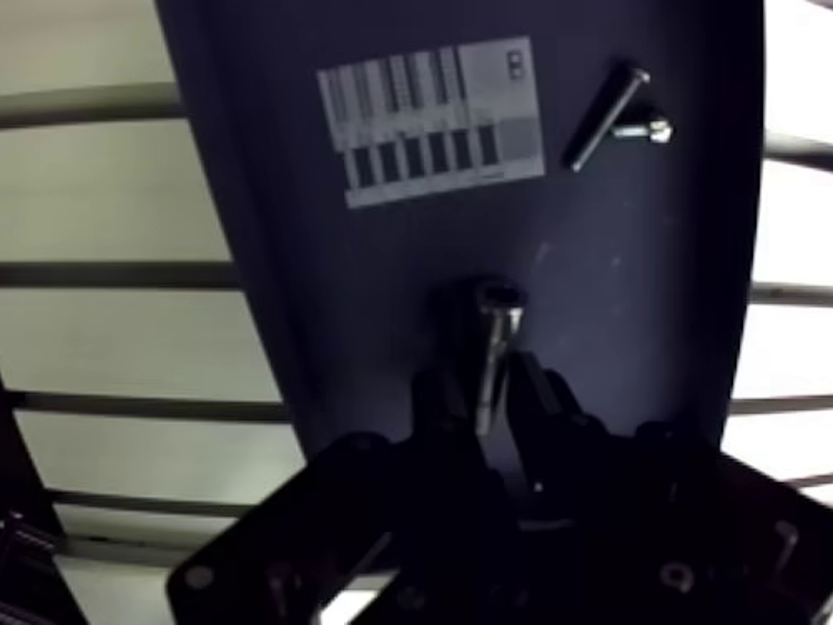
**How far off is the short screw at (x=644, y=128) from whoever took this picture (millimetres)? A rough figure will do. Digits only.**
142

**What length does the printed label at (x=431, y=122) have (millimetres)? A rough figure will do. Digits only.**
51

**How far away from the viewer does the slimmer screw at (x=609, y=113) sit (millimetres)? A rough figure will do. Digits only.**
142

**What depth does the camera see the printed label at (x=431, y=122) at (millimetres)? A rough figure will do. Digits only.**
146

